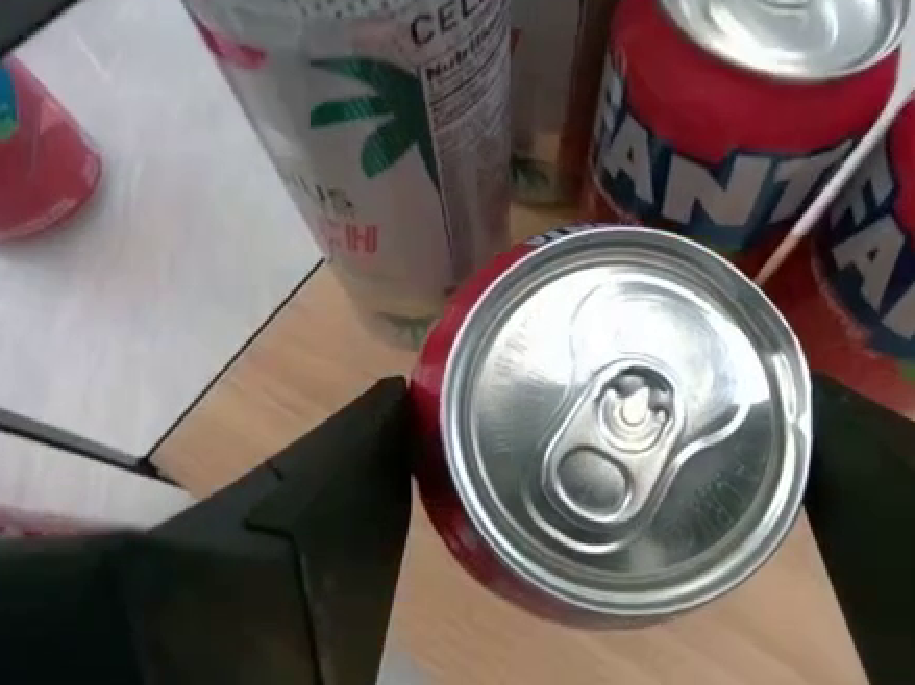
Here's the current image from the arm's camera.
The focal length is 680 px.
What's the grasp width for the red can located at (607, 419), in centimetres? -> 5.5
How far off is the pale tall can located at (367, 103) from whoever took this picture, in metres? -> 0.114
